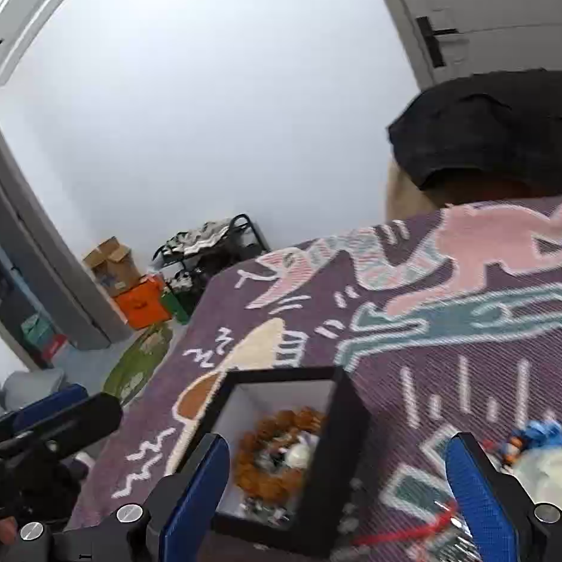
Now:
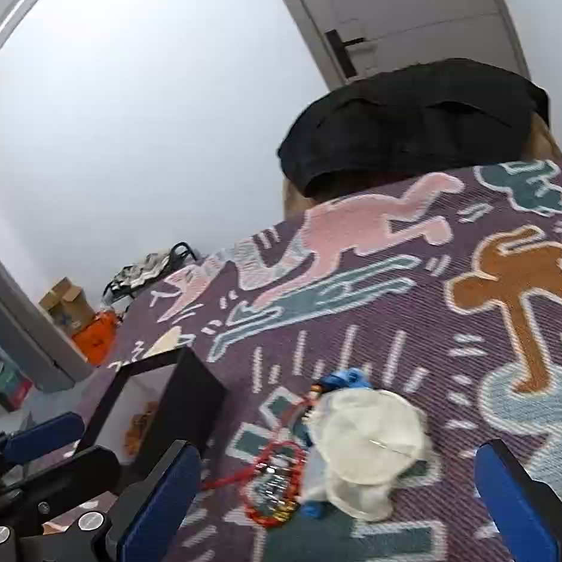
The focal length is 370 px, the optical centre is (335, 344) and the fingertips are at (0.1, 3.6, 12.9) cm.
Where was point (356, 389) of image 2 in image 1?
out of view
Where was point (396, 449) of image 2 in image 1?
out of view
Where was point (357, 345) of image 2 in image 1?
[533, 386]
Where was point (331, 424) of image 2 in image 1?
[544, 491]
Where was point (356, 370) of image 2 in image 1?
[553, 424]
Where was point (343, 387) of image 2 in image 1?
[544, 443]
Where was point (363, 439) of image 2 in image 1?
out of view
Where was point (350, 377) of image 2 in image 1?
[548, 431]
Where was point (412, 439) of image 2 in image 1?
out of view
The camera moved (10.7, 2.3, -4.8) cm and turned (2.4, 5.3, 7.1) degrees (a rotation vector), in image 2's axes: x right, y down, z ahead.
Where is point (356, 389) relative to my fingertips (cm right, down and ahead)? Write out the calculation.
In image 1: out of view, so can't triangulate
Estimated depth: about 22.7 cm
Right of the camera = (x - centre x) * depth / focal length = (356 - 335) * 22.7 / 370 = 1.3 cm
Down from the camera = (y - centre y) * depth / focal length = (389 - 344) * 22.7 / 370 = 2.8 cm
Offset = (right, down, depth) - fingertips = (1.3, 2.8, 22.7) - (0.1, 3.6, 12.9) = (1.2, -0.8, 9.8) cm
Would closing now pinch that exact spot? no
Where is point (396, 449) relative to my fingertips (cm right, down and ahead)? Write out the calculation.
In image 1: out of view, so can't triangulate
Estimated depth: about 19.8 cm
Right of the camera: about 3.4 cm
Down from the camera: about 5.9 cm
Offset = (right, down, depth) - fingertips = (3.4, 5.9, 19.8) - (0.1, 3.6, 12.9) = (3.3, 2.3, 6.9) cm
Would closing now pinch that exact spot? no
